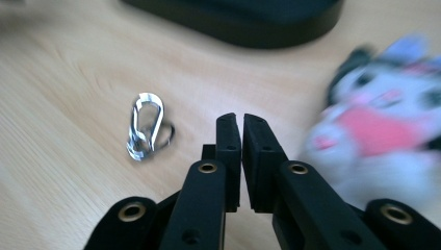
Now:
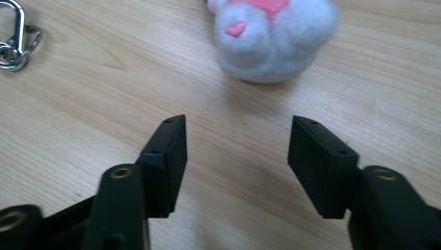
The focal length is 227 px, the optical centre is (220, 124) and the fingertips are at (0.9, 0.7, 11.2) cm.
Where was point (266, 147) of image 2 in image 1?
out of view
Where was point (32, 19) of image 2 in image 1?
[167, 113]
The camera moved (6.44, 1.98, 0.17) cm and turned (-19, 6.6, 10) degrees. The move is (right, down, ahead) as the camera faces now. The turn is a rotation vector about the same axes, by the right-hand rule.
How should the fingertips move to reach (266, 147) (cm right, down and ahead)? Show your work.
Match in image 1: out of view, so can't triangulate
Estimated depth ≈ 12.5 cm
Right of the camera = (x − centre x) × depth ÷ focal length = (266 − 220) × 12.5 ÷ 227 = 2.5 cm
Down from the camera = (y − centre y) × depth ÷ focal length = (147 − 124) × 12.5 ÷ 227 = 1.3 cm
Offset = (right, down, depth) − fingertips = (2.5, 1.3, 12.5) − (0.9, 0.7, 11.2) = (1.6, 0.6, 1.3) cm
Between the fingers? maybe
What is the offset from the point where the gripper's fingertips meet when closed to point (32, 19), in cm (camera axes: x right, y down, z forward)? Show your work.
Match in image 1: (167, 113)
Lens distortion: small
Corrected for the turn = (167, 113) rotated by (19, -6.6, -10) degrees = (125, 45)
Parallax in x = 125 − 32 = 93 px
Pixels from centre = 125 − 220 = -95 px
Depth = (focal length × move right − pixels from centre × move ahead) ÷ parallax = (227 × 6.44 − (-95) × 0.17) ÷ 93 = (1461.88 − (-16.15)) ÷ 93 = 1478.03 ÷ 93 = 15.9 cm
Right of the camera ≈ -13.3 cm
Down from the camera ≈ -7.5 cm
Offset = (right, down, depth) − fingertips = (-13.3, -7.5, 15.9) − (0.9, 0.7, 11.2) = (-14.2, -8.2, 4.7) cm
Between the fingers? no
